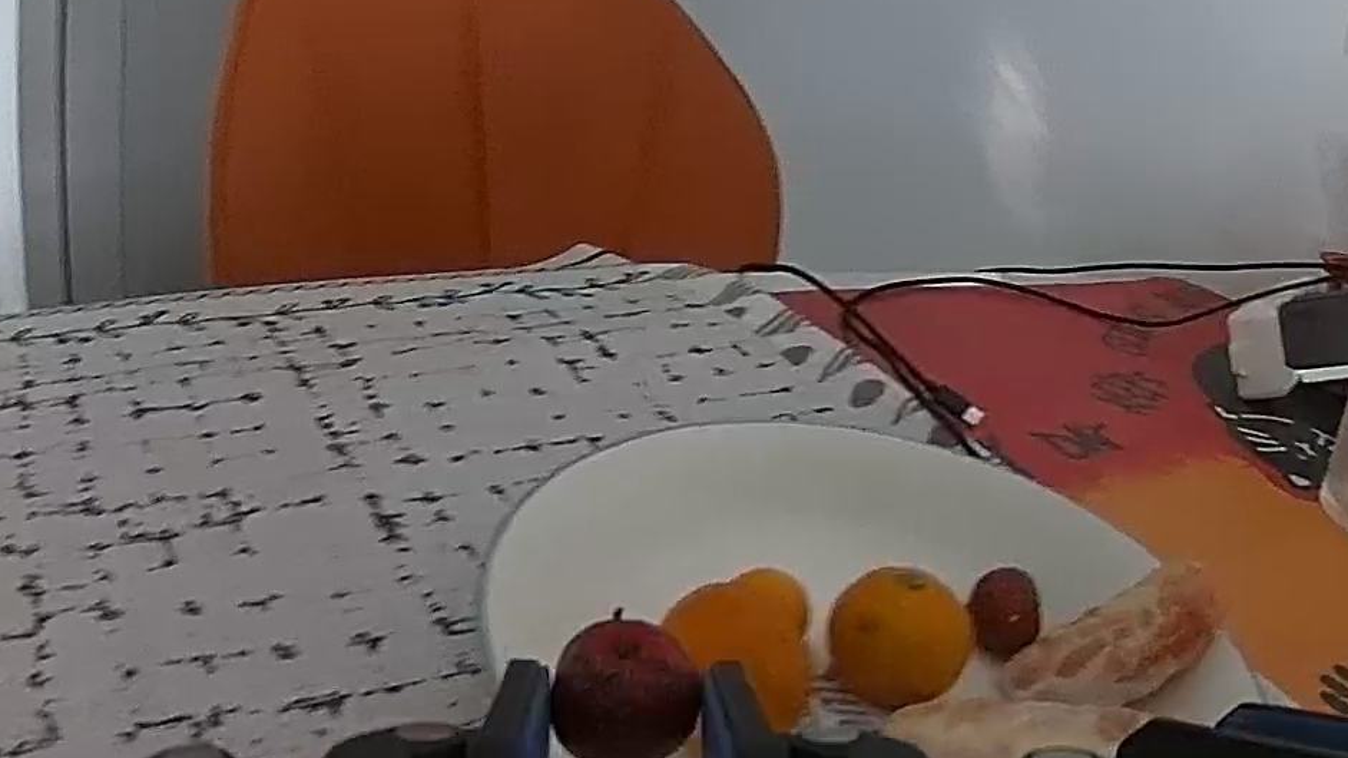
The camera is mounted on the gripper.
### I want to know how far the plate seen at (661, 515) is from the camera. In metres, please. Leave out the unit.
0.310

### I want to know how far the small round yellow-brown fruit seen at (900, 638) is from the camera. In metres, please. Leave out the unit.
0.263

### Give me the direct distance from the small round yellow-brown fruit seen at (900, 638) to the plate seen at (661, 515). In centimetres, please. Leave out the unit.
8.1

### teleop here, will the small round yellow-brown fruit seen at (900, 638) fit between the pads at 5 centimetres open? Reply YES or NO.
YES.

